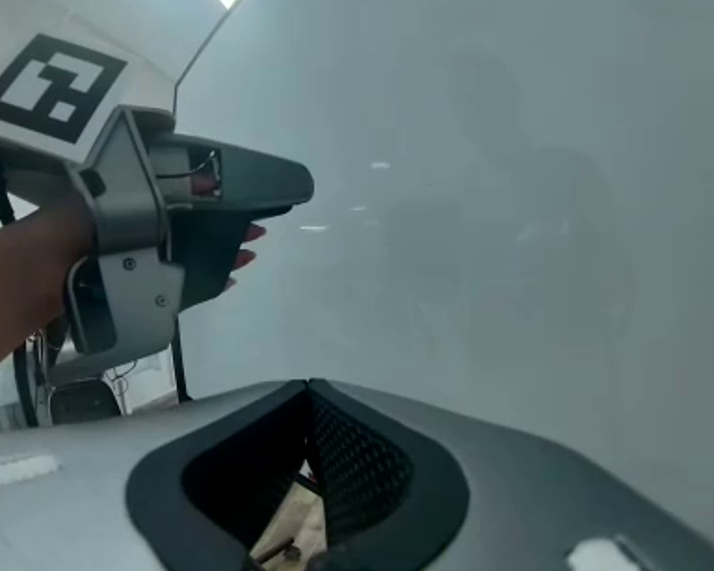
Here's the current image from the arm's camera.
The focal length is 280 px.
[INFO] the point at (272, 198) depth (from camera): 15.3 cm
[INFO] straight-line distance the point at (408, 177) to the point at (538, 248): 12.0 cm
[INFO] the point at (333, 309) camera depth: 30.7 cm
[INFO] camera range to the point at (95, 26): 105.5 cm
